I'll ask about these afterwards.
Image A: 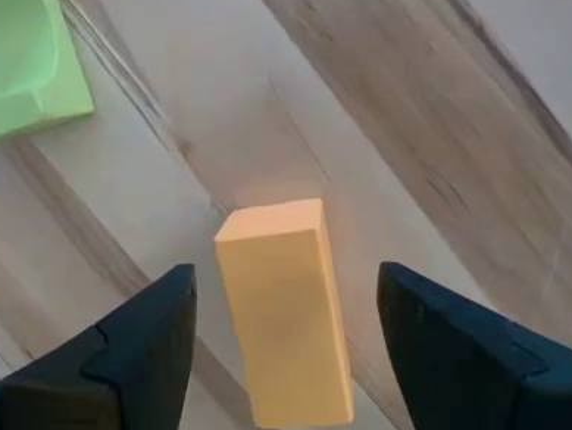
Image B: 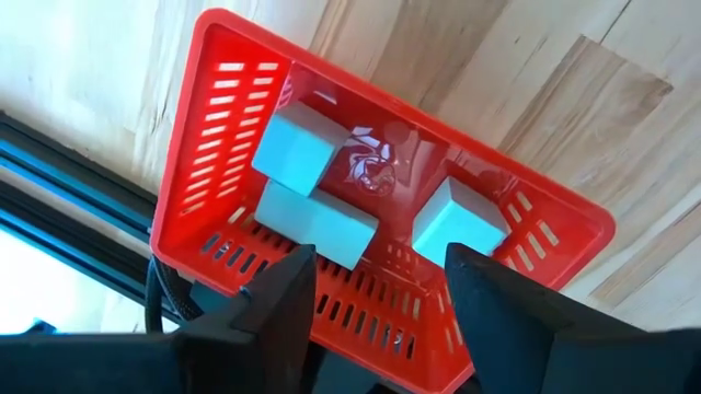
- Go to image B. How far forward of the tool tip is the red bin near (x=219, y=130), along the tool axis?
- Around 5.7 centimetres.
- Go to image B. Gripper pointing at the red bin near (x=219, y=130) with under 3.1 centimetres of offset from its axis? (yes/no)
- No.
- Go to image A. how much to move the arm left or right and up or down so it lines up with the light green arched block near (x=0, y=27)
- Left: 8.0 centimetres, up: 5.5 centimetres.
